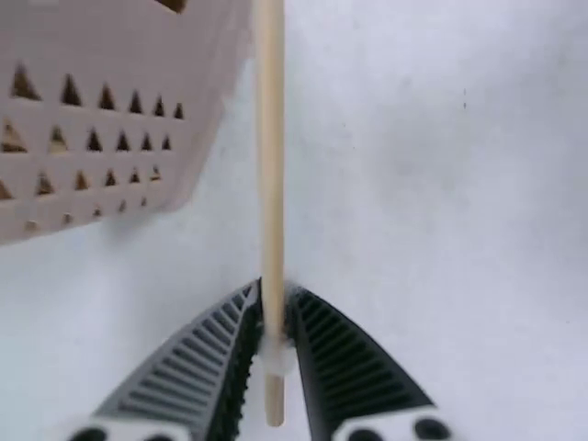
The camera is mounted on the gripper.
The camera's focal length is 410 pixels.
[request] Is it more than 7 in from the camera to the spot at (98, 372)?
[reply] yes
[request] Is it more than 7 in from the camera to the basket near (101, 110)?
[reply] no
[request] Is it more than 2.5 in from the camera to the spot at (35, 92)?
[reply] yes
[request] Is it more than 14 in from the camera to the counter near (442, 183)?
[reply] no
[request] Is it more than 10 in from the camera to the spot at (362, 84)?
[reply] no
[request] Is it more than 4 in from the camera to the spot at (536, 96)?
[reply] yes
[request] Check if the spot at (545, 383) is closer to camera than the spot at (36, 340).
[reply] yes
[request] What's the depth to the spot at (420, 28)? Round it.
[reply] It's 7 in away.
